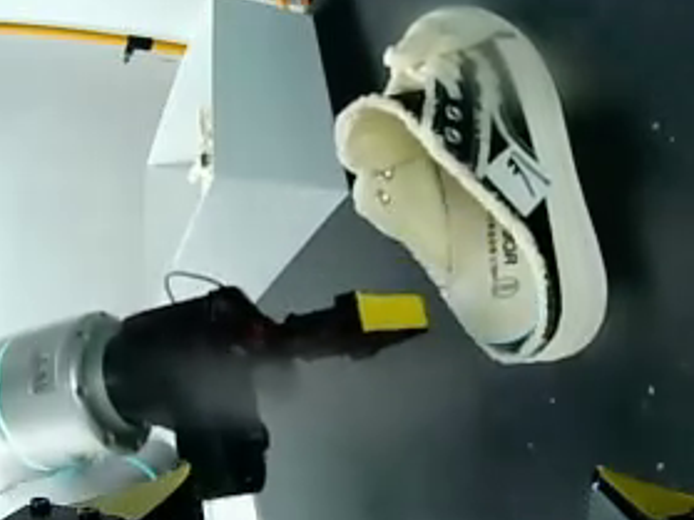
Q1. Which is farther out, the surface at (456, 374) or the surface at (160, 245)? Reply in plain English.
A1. Probably the surface at (160, 245).

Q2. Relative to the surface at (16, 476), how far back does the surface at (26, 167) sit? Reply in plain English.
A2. About 1239 millimeters further away.

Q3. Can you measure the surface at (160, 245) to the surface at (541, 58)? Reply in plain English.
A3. About 653 millimeters apart.

